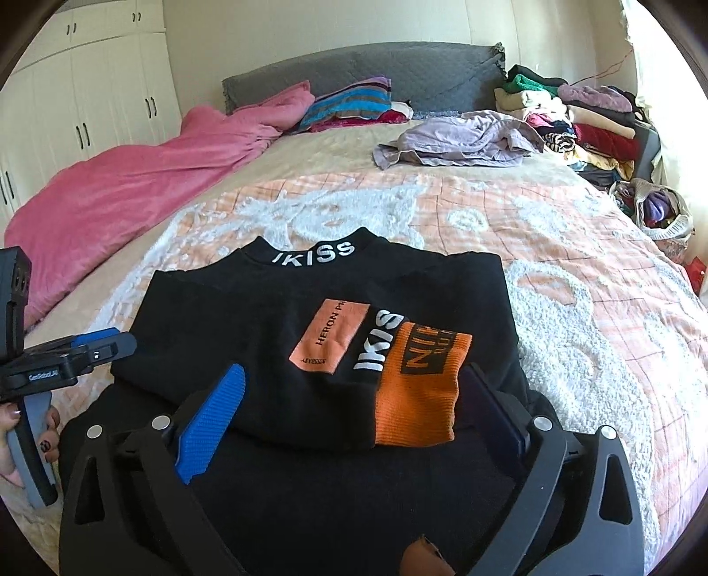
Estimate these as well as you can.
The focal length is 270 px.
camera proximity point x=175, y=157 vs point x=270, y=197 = point x=270, y=197
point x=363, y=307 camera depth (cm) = 23
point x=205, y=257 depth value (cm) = 38
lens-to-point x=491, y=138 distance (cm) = 63
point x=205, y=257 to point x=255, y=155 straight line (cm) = 94
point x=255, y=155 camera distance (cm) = 110
